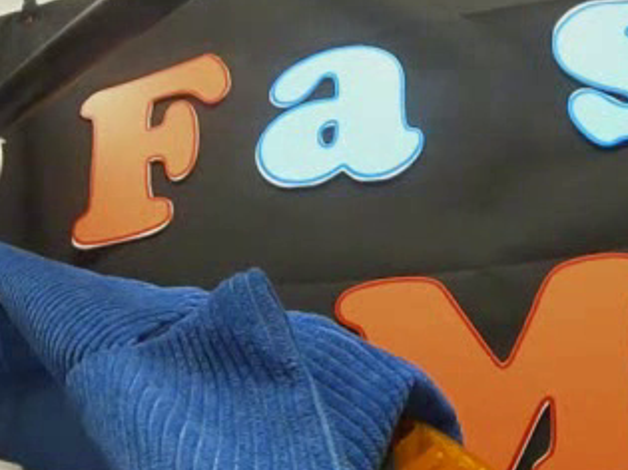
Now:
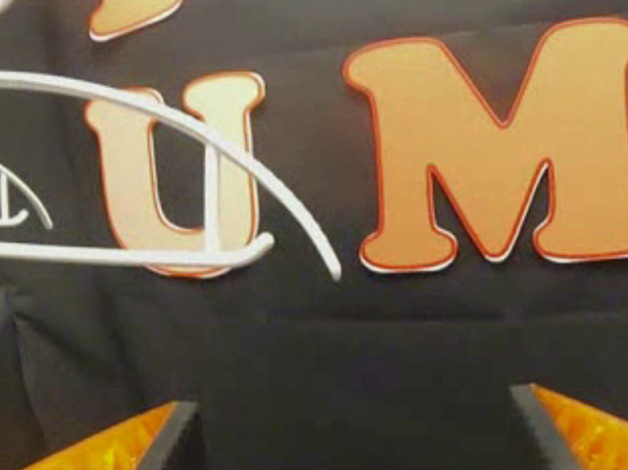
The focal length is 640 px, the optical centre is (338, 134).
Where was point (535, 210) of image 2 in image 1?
[535, 445]
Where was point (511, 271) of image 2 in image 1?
out of view
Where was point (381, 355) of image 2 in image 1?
out of view
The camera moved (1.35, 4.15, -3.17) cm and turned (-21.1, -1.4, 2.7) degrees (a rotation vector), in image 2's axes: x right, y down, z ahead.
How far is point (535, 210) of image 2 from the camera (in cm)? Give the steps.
Match in image 1: (535, 445)
Lens distortion: too large to triangulate
Depth ≈ 75.1 cm
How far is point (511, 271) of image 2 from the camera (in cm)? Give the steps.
Match in image 1: out of view, so can't triangulate
Depth ≈ 75.6 cm
